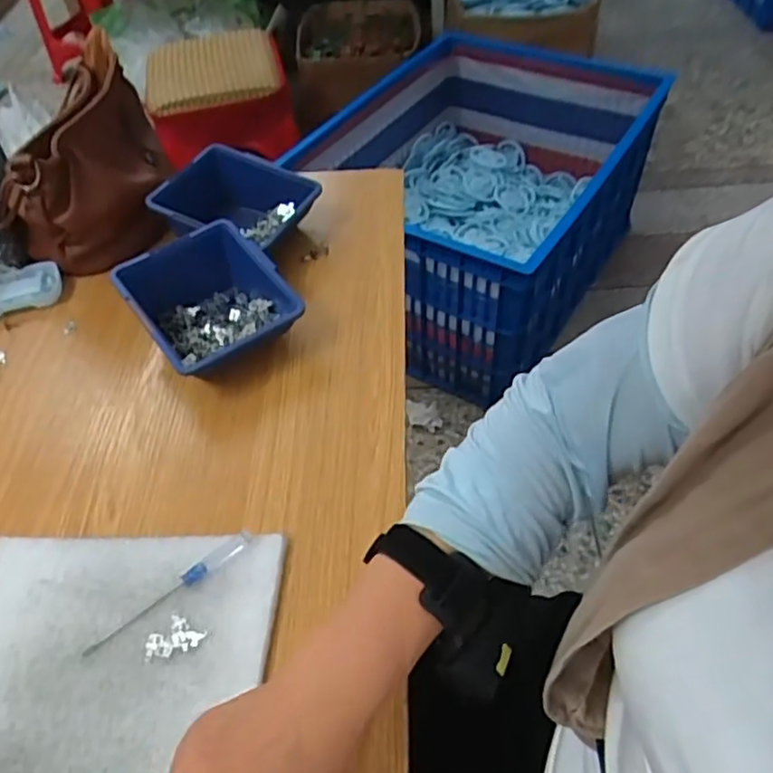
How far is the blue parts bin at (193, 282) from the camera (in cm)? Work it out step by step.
Edges: (147, 328), (271, 261)
Physical span across the line of sight ≈ 12.8 cm
Span in the image = √((271 - 147)² + (328 - 261)²) = 141 px
Focal length ≈ 660 px
Distance = focal length × physical span / span in the image = 660 × 12.8 / 141 = 59.9 cm
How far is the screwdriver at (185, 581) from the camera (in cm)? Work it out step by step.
Edges: (82, 652), (251, 535)
Physical span across the line of sight ≈ 13.9 cm
Span in the image = √((251 - 82)² + (652 - 535)²) = 206 px
Distance = focal length × physical span / span in the image = 660 × 13.9 / 206 = 44.5 cm
